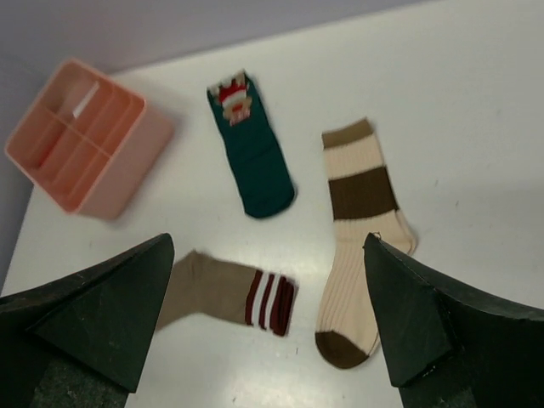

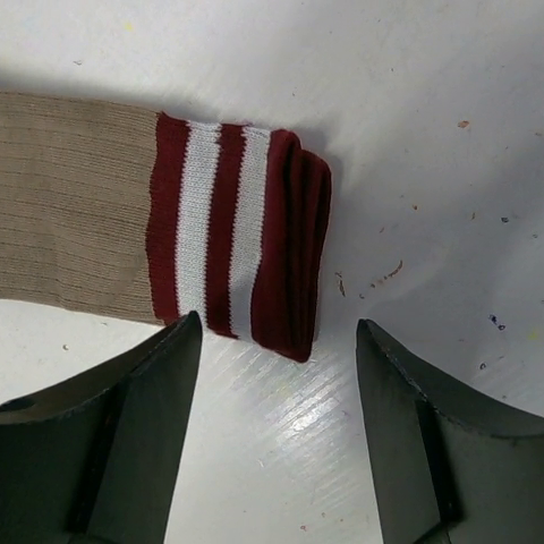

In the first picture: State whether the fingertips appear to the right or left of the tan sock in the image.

left

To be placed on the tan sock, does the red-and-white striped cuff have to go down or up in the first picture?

up

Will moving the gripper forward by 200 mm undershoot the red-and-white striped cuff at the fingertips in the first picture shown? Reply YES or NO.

NO

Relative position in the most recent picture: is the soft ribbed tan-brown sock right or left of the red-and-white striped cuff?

left

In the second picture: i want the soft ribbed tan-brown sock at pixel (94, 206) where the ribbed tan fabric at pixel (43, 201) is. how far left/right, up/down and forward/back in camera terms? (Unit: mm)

left: 23 mm, then up: 3 mm, then forward: 6 mm

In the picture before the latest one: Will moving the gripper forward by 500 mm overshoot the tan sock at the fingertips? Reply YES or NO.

YES

